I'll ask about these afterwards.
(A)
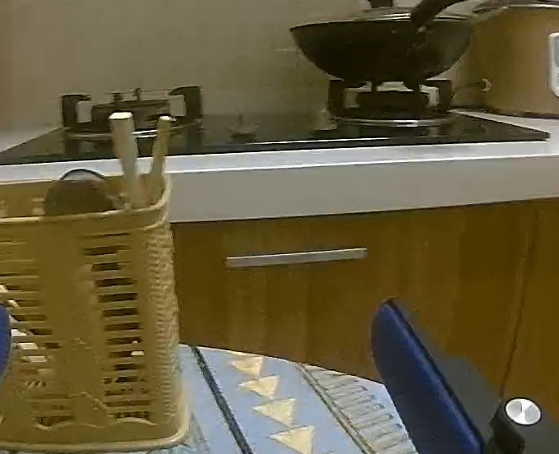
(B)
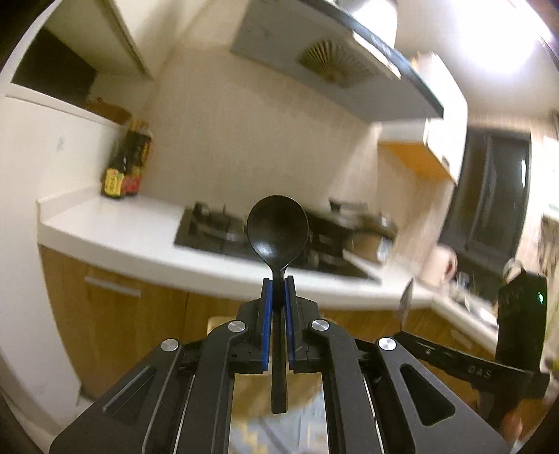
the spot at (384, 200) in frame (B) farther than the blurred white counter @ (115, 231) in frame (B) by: 915 mm
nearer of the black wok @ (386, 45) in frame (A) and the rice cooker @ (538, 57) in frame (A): The black wok
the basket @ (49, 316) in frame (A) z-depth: 231 mm
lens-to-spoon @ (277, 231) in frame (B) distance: 127 mm
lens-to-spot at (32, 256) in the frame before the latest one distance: 218 mm
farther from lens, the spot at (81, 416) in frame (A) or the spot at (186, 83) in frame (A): The spot at (186, 83) in frame (A)
